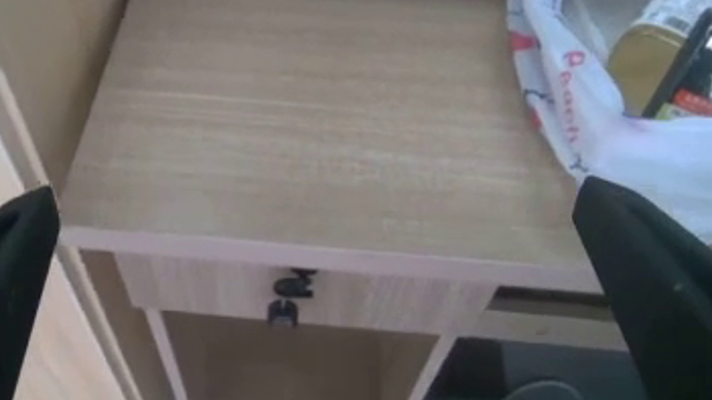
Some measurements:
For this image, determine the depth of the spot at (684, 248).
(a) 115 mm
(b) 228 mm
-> (a)
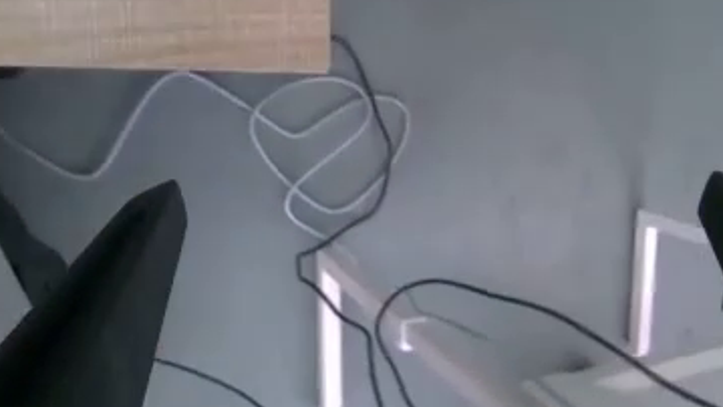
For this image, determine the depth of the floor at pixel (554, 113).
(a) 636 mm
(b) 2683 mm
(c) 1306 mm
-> (c)
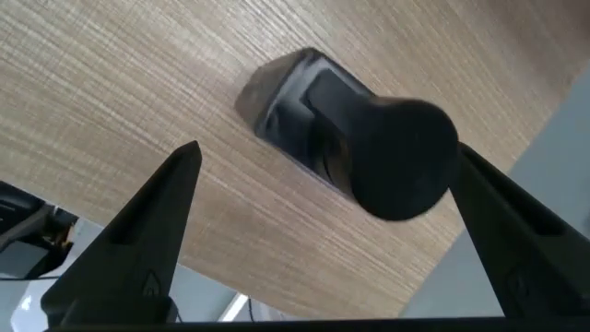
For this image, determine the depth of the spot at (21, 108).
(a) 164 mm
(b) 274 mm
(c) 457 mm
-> (a)
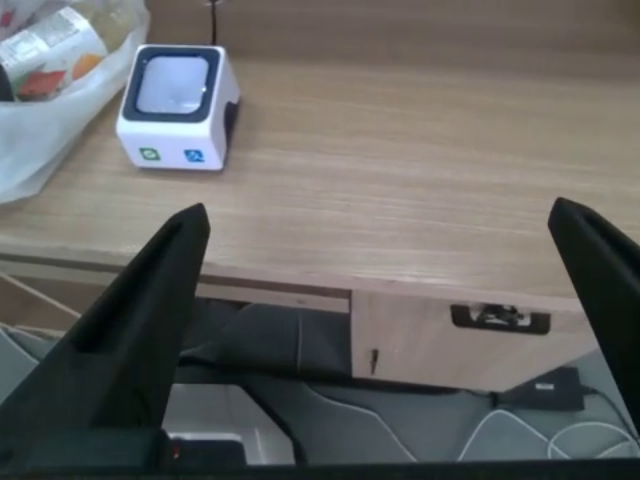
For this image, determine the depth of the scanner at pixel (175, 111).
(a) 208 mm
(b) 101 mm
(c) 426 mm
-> (c)
